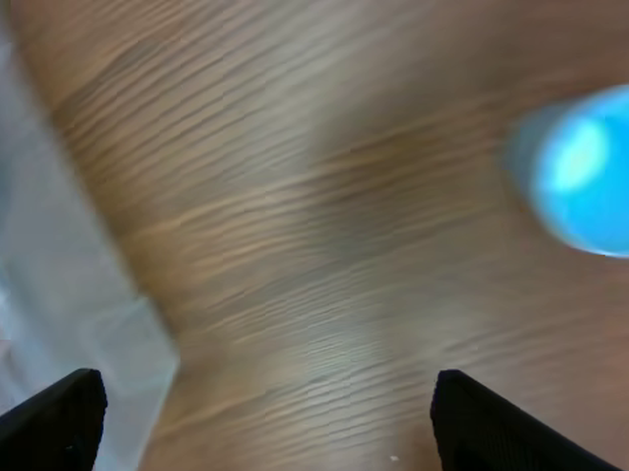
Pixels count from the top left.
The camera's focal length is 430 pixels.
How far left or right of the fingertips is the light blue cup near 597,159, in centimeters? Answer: right 20.3 centimeters
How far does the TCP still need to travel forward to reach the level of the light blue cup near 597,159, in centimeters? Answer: around 18.4 centimeters
